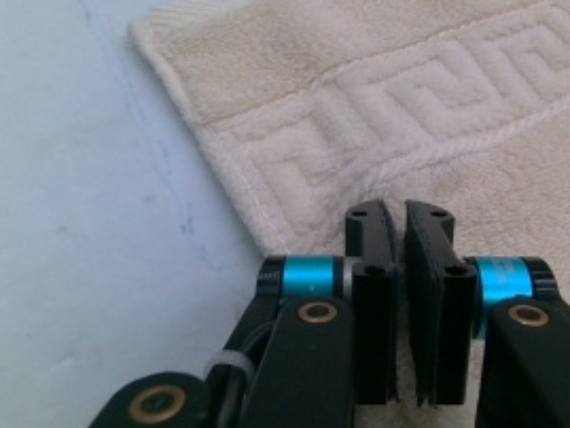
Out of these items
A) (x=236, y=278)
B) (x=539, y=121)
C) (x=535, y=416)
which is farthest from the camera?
(x=539, y=121)

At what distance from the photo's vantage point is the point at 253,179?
0.105 meters

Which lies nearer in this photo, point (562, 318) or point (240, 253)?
point (562, 318)

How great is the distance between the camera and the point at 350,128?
0.381 feet

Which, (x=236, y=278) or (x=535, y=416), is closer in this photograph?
(x=535, y=416)

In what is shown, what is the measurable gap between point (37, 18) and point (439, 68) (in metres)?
0.131

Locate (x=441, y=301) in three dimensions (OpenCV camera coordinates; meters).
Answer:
(0.026, 0.015, 0.074)

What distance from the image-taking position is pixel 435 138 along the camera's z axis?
0.413ft

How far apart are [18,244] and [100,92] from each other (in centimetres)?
5.0

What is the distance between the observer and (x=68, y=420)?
0.098 m

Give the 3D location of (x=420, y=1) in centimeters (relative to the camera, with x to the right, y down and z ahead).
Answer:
(4.9, -7.7, 16.1)

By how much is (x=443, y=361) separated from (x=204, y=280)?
2.32 inches

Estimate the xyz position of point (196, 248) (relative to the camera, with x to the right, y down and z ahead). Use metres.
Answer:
(-0.021, 0.009, 0.116)

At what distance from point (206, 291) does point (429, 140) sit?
0.070 metres

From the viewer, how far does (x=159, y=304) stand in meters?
0.110

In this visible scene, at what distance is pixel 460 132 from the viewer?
0.131m

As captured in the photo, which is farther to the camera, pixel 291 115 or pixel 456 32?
pixel 456 32

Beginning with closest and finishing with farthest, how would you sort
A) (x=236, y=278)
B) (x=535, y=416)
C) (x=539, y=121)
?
(x=535, y=416) < (x=236, y=278) < (x=539, y=121)

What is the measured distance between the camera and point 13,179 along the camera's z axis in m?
0.128

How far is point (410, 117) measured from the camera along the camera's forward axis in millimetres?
129

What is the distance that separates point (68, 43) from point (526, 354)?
155 millimetres

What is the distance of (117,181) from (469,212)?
0.091m

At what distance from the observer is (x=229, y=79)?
13.0cm
